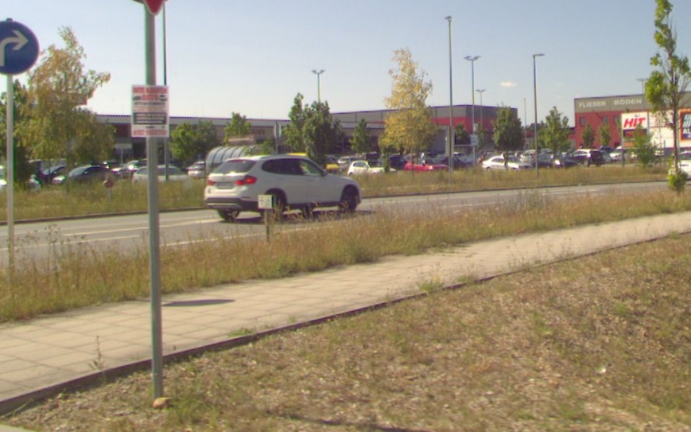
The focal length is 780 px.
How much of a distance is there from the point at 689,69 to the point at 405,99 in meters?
22.0

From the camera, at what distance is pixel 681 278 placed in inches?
342

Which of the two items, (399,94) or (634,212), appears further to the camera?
(399,94)

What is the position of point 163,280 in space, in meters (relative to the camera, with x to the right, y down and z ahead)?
(-2.00, 0.67, 9.14)

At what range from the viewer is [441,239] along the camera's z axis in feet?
40.0

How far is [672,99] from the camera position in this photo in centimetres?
2081

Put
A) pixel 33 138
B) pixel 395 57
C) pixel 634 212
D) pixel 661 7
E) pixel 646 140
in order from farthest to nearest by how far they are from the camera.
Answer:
pixel 646 140
pixel 395 57
pixel 33 138
pixel 661 7
pixel 634 212

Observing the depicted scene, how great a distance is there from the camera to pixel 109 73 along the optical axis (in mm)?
30920

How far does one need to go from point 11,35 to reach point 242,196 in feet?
31.0

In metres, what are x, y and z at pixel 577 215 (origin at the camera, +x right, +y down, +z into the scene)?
(4.78, 0.00, 15.72)

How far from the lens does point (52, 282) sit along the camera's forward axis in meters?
8.94

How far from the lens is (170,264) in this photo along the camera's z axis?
1017 cm

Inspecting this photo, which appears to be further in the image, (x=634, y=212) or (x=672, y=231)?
(x=634, y=212)

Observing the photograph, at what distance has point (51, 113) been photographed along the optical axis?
30190mm

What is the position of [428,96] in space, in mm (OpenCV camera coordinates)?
(4526, -6165, 41510)

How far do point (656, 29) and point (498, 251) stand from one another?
502 inches

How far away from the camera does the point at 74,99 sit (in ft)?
101

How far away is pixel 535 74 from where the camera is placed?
148 feet

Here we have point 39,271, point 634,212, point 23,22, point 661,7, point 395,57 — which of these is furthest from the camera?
point 395,57

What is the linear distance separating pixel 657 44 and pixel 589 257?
13.5 meters

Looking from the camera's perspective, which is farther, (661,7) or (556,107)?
(556,107)

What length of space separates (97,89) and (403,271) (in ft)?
80.8

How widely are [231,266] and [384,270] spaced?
184 cm
